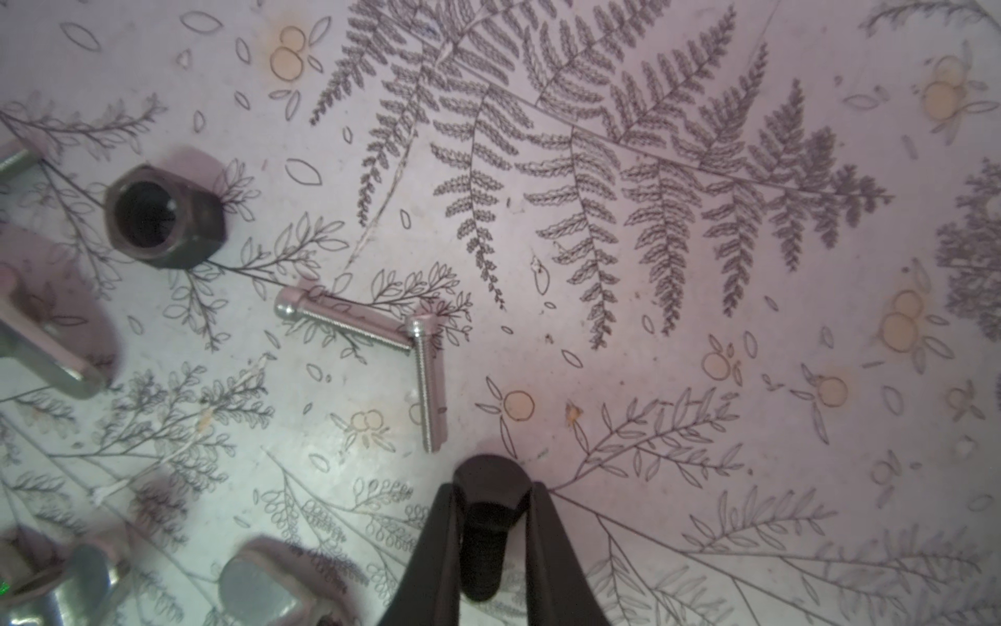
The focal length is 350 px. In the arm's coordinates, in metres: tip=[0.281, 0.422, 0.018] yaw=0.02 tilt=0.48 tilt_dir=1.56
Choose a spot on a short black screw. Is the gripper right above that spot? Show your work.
Short black screw: at (488, 541)
Spot straight below the gripper: (496, 497)
Gap right in the picture ≈ -0.002 m
Gap up in the picture ≈ 0.004 m
Picture right, in the arm's axes = (cos(yaw), sin(yaw)) = (cos(0.02), sin(0.02)) = (1.000, 0.020)
Picture up, in the arm's axes = (-sin(yaw), cos(yaw)) = (-0.020, 1.000)
Move = gap right * picture right + gap up * picture up = -0.002 * (1.000, 0.020) + 0.004 * (-0.020, 1.000) = (-0.002, 0.004) m
Target = tip + move = (0.281, 0.422) + (-0.002, 0.004) = (0.279, 0.426) m
Length of the move = sqrt((-0.002)^2 + 0.004^2) = 0.004 m
Lined up (within 0.02 m)? 0.004 < 0.02, so yes
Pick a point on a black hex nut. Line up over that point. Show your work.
Black hex nut: at (162, 217)
Spot straight below the gripper: (496, 497)
Gap right in the picture ≈ -0.091 m
Gap up in the picture ≈ 0.072 m
Picture right, in the arm's axes = (cos(yaw), sin(yaw)) = (cos(0.02), sin(0.02)) = (1.000, 0.020)
Picture up, in the arm's axes = (-sin(yaw), cos(yaw)) = (-0.020, 1.000)
Move = gap right * picture right + gap up * picture up = -0.091 * (1.000, 0.020) + 0.072 * (-0.020, 1.000) = (-0.092, 0.070) m
Target = tip + move = (0.281, 0.422) + (-0.092, 0.070) = (0.189, 0.492) m
Length of the move = sqrt((-0.092)^2 + 0.070^2) = 0.116 m
Lined up before the move (within 0.02 m)? 0.116 >= 0.02, so no
